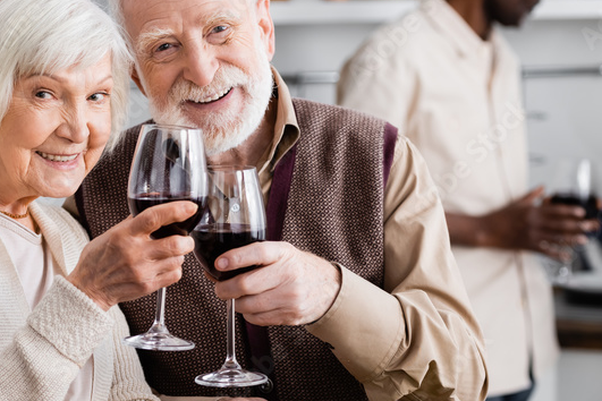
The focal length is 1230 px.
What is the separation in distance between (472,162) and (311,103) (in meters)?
1.07

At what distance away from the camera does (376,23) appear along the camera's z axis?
3.46 meters

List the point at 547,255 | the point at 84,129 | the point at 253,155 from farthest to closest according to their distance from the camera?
the point at 547,255 → the point at 253,155 → the point at 84,129

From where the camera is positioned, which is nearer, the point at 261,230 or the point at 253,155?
the point at 261,230

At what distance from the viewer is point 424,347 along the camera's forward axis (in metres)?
1.63

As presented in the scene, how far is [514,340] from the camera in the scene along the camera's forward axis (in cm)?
296

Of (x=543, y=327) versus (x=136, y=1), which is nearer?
(x=136, y=1)

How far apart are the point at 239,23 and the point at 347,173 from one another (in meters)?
0.27

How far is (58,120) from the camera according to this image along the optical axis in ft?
5.13

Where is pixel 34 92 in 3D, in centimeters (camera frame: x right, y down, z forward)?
(-33, -14, 155)

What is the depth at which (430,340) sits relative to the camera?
164 cm

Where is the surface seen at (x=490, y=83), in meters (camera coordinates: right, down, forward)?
(0.47, -0.29, 3.05)

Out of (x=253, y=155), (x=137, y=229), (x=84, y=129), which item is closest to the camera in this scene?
(x=137, y=229)

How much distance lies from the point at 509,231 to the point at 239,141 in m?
1.23

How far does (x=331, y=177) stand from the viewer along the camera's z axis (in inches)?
71.4

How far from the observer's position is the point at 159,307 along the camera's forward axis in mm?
1503

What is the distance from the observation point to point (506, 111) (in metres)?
3.04

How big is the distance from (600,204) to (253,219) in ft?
5.51

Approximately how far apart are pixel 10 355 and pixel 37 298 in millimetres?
236

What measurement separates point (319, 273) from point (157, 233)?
0.26 m

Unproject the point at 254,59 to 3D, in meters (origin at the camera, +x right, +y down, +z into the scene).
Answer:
(-0.07, -0.20, 1.76)

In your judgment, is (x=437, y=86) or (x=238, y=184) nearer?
(x=238, y=184)

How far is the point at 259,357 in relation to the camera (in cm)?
180
